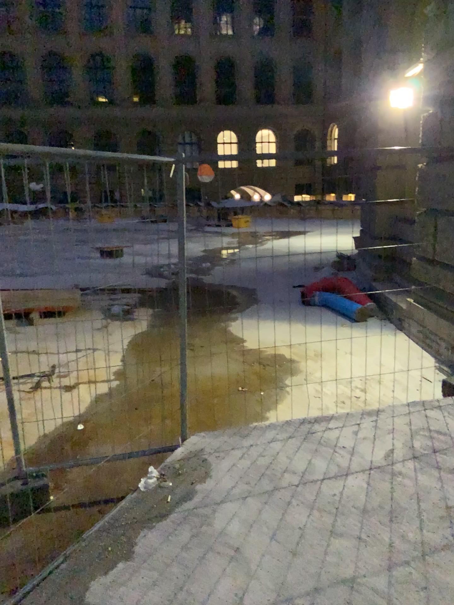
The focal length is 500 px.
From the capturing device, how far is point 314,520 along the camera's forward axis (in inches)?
91.3

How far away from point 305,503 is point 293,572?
423 mm

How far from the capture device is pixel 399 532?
220 cm

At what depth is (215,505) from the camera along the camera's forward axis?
2465mm

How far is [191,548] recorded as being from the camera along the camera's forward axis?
7.22ft

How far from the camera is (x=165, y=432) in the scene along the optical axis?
313 cm

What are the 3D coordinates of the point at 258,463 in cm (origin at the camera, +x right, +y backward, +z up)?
(18, -280, -93)

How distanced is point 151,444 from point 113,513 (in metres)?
0.61

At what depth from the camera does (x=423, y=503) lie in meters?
2.37

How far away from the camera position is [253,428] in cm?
321

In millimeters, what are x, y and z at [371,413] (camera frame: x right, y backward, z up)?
(945, -3271, -766)

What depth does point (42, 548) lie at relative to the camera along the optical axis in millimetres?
2416

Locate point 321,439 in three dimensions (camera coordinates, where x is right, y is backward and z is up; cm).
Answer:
(57, -301, -86)

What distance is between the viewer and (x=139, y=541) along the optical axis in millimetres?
2260
